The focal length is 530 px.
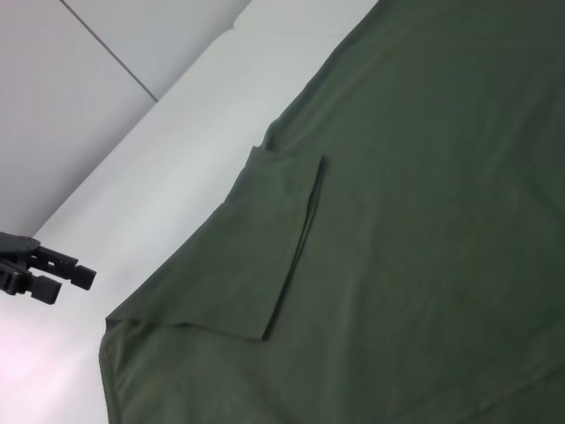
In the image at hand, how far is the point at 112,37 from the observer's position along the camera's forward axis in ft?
2.56

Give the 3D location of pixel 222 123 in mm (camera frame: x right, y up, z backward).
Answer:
(-80, 111, -661)

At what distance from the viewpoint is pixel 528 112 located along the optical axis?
1.290 ft

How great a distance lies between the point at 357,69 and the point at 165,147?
28.6 centimetres

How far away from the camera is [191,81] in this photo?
0.80 m

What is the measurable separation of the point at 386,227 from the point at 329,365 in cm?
11.1

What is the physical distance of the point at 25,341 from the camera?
60.6 cm

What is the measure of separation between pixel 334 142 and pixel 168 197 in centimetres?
22.4

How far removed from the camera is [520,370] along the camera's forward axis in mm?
287

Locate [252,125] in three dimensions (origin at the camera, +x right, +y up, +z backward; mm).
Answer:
(-41, 101, -616)

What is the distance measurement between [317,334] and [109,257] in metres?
0.33

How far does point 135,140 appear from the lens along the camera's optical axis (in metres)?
0.78

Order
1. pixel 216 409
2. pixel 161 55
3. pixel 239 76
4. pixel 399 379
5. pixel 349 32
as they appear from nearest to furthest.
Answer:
pixel 399 379
pixel 216 409
pixel 349 32
pixel 239 76
pixel 161 55

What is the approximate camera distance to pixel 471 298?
328 mm

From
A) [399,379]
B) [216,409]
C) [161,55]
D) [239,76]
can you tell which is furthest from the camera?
[161,55]

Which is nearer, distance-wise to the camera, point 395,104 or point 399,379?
point 399,379

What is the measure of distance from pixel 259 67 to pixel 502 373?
1.678 feet

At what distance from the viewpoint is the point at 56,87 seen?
2.497 ft

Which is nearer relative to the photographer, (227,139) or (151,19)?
(227,139)

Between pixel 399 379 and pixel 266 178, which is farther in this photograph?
pixel 266 178

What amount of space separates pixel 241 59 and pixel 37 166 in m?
0.33

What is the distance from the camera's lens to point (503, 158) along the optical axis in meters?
0.38

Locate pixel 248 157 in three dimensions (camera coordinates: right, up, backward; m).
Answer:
(-0.040, 0.058, -0.551)
